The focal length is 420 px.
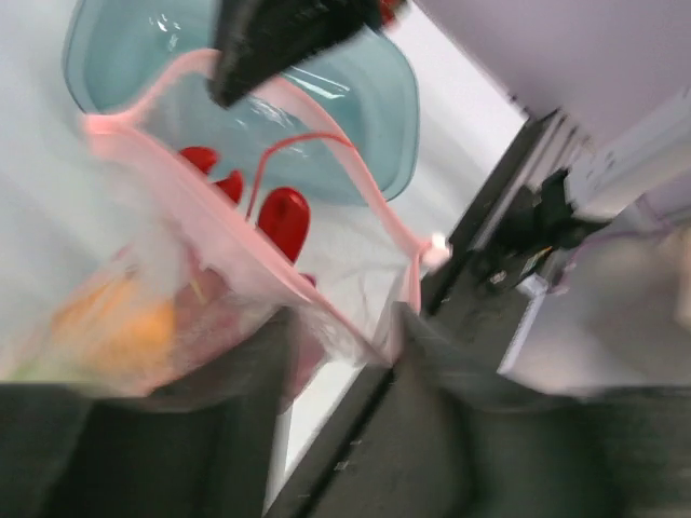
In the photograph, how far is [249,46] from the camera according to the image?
19.2 centimetres

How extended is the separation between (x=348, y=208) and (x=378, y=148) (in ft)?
0.286

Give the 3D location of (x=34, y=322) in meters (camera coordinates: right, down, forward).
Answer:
(-0.279, 0.053, 0.369)

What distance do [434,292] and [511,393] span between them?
487 mm

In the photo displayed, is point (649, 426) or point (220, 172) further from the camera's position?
point (220, 172)

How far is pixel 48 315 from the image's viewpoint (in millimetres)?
375

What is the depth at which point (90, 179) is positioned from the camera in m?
0.422

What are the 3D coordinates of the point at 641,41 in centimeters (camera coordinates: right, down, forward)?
(44.7, -33.8, 63.9)

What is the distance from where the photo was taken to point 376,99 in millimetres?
559

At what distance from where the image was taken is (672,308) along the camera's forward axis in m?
0.751

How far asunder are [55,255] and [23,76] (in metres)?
0.193

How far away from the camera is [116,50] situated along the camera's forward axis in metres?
0.442

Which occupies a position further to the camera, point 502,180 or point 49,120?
point 502,180

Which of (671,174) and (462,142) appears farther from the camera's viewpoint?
(462,142)

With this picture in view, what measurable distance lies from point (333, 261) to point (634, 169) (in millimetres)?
326

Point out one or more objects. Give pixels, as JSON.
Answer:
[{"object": "zipper", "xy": [374, 192]}, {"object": "red lobster", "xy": [284, 221]}]

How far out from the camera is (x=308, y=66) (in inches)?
22.05

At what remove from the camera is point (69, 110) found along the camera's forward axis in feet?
1.419
